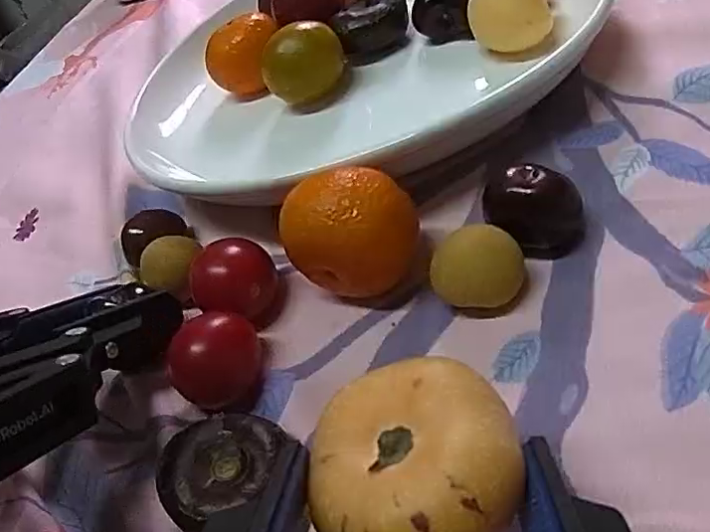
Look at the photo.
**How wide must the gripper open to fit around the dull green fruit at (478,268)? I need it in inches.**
1.1

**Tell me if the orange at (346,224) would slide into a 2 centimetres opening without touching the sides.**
no

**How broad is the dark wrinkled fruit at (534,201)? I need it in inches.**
1.3

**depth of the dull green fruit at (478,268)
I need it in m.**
0.177

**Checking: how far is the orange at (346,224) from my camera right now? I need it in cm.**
17.9

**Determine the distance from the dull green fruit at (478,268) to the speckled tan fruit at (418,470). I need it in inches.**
3.4

